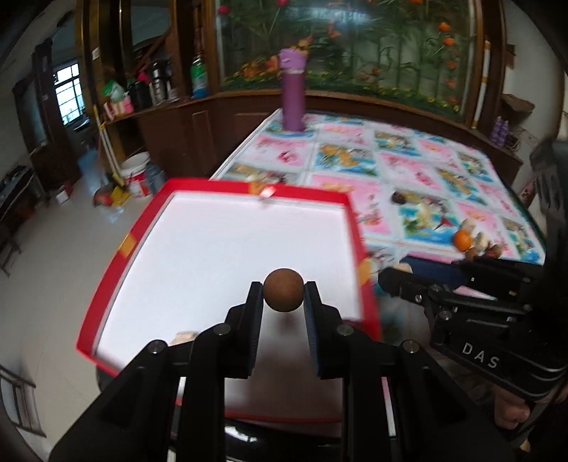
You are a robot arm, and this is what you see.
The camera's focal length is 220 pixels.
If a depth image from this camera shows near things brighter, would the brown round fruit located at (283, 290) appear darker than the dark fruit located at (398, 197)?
no
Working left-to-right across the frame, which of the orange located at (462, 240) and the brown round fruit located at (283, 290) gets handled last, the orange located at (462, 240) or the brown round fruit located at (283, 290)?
the orange
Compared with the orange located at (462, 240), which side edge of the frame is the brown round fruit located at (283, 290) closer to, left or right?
left
